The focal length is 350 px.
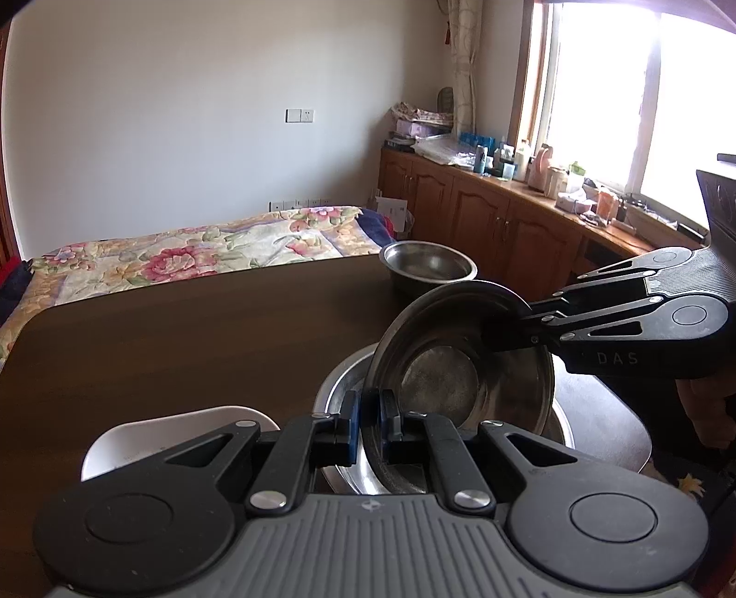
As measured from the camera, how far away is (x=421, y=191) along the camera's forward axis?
6.586 ft

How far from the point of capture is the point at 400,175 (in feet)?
7.08

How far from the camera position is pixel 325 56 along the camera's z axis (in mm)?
1787

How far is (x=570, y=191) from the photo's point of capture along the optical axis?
1389mm

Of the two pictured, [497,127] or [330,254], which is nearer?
[330,254]

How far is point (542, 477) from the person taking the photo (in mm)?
59

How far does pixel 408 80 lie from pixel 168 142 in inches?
64.86

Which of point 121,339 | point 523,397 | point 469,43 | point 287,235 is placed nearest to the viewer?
point 523,397

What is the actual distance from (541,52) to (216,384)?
2253 millimetres

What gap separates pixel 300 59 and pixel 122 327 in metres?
2.07

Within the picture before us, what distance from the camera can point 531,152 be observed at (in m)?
1.69

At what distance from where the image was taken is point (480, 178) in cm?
156.5

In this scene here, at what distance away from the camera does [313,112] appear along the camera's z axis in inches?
77.41

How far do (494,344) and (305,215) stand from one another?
1372 mm

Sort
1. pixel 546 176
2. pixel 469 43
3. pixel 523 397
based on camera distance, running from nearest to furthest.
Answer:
pixel 523 397, pixel 546 176, pixel 469 43

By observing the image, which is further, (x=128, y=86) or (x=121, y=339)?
(x=128, y=86)

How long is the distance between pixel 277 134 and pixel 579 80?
72.73 inches

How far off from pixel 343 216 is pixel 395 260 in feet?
3.45

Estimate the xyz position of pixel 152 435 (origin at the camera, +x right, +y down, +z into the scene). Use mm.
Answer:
(-158, 97, 201)

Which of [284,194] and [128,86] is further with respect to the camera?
[284,194]

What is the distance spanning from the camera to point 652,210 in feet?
3.74

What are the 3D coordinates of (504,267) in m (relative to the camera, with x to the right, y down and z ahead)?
(0.640, -0.153, 1.529)

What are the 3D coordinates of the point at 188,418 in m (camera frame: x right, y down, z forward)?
(-0.130, 0.084, 0.213)
